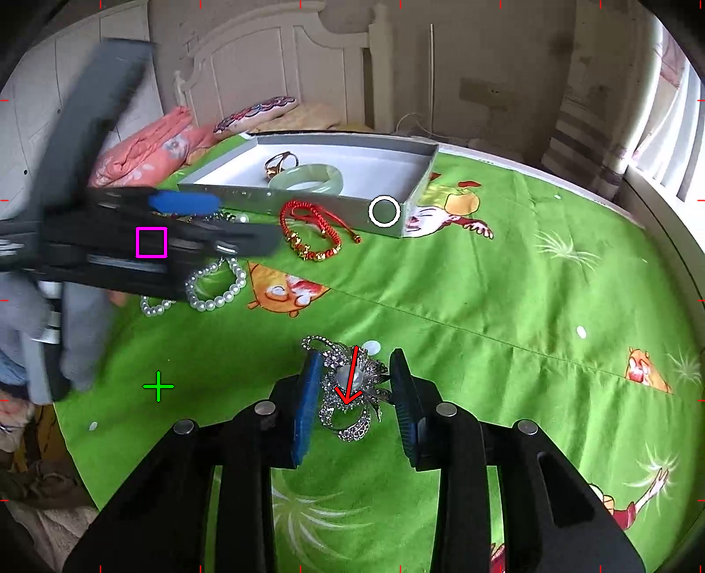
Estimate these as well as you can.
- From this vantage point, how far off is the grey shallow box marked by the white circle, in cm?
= 20.1
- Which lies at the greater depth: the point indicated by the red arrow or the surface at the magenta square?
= point indicated by the red arrow
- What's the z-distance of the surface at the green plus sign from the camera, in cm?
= 13.2
